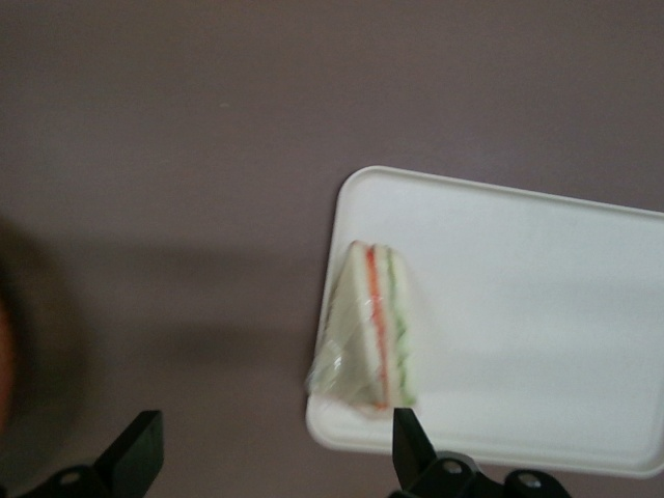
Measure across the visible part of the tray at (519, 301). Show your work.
Real span ≈ 27.0 cm
Edges: (481, 461), (522, 191)
Span in the image = sqrt((522 - 481)^2 + (461 - 191)^2) = 273 px
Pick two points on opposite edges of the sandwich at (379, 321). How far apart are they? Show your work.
Real span ≈ 14.7 cm
Edges: (356, 409), (398, 255)
Span in the image = sqrt((398 - 356)^2 + (409 - 255)^2) = 160 px
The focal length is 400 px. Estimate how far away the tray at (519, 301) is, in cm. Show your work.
Depth = focal length * real span / span in the image = 400 * 27.0 / 273 = 39.6 cm
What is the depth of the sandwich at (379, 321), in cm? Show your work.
Depth = focal length * real span / span in the image = 400 * 14.7 / 160 = 36.8 cm
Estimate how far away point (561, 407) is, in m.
0.401
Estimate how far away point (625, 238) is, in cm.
39.2
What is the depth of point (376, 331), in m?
0.341
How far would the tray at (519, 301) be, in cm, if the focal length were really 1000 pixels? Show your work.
Depth = focal length * real span / span in the image = 1000 * 27.0 / 273 = 98.9 cm
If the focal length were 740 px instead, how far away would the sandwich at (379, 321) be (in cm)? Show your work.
Depth = focal length * real span / span in the image = 740 * 14.7 / 160 = 68.0 cm
